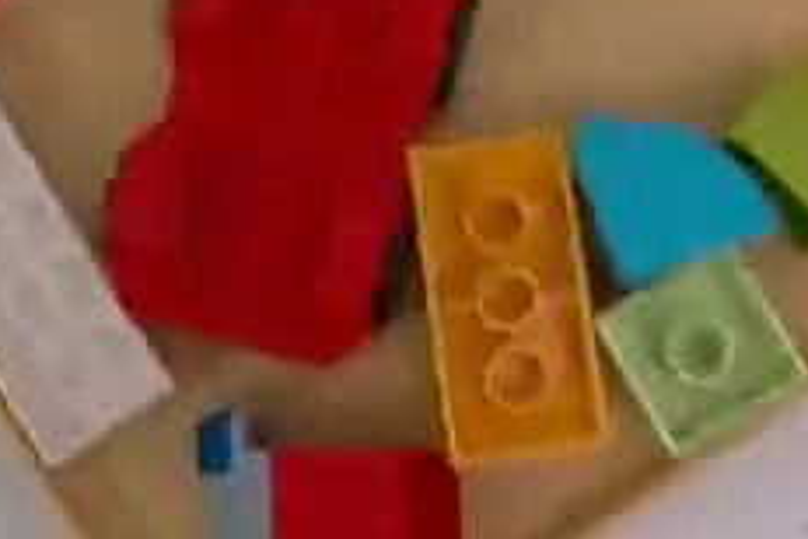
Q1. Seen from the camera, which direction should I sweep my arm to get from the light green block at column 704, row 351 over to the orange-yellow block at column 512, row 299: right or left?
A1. Left

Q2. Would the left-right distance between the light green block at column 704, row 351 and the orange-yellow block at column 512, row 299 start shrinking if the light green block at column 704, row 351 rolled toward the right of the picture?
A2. No

